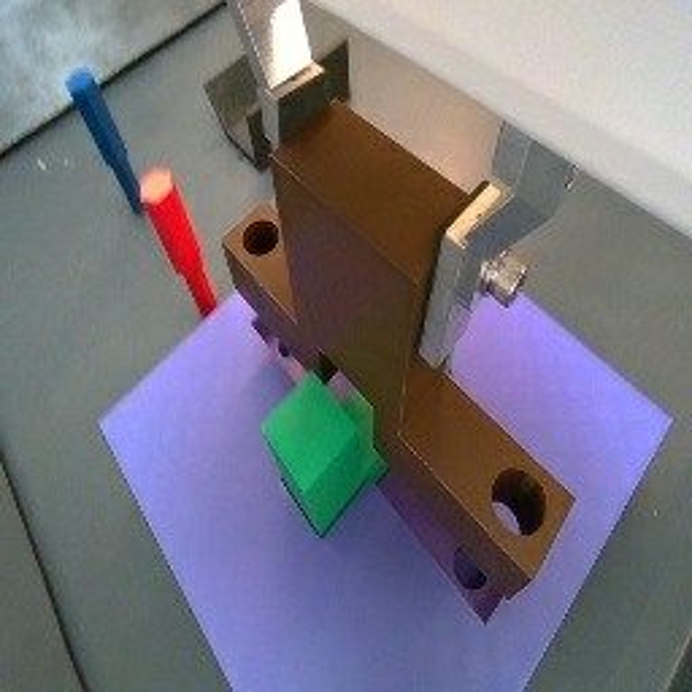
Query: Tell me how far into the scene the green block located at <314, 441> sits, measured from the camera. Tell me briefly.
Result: Close to 0.18 m.
